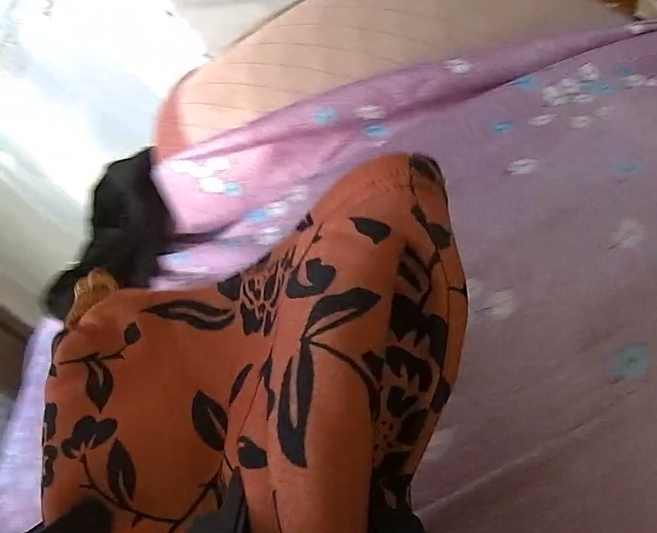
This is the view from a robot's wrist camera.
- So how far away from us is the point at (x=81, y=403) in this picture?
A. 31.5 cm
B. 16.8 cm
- B
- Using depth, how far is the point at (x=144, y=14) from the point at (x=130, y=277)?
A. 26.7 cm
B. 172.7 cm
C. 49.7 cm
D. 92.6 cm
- C
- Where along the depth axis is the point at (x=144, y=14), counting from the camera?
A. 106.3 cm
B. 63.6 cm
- B
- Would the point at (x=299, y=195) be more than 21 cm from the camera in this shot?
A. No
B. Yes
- B
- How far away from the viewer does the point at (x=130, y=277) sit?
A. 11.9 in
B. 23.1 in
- B
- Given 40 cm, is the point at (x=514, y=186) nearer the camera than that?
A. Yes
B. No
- A
